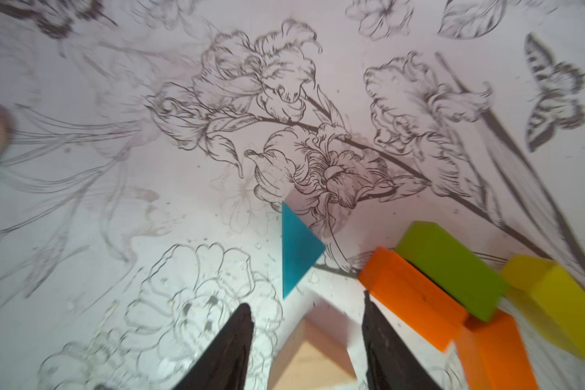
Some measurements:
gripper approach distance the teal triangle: 46 mm
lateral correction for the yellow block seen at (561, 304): right
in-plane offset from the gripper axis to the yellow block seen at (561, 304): 175 mm right / 45 mm down
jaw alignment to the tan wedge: 2 mm right / 61 mm down
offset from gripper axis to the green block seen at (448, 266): 96 mm right / 21 mm down
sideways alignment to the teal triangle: 5 mm left
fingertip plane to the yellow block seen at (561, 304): 42 mm
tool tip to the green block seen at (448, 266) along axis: 50 mm
